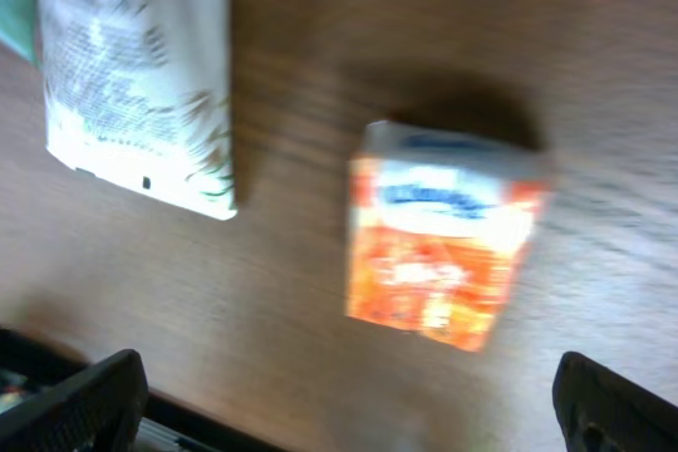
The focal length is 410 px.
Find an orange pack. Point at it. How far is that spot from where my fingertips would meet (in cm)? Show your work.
Where the fingertips would meet: at (344, 374), depth ~ 9.5 cm
Orange pack: at (447, 187), depth ~ 11.3 cm
Forward = object depth - fingertip depth = 11.3 - 9.5 = 1.8 cm
Right of the fingertips ~ 2.8 cm
Down from the fingertips ~ -4.5 cm
Distance = sqrt(forward**2 + right**2 + down**2) = sqrt(1.8**2 + 2.8**2 + (-4.5)**2) = 5.6 cm
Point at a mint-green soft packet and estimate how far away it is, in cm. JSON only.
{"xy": [13, 20], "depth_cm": 12.1}
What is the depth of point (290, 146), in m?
0.151
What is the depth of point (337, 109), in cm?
13.6
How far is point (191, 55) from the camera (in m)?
0.109
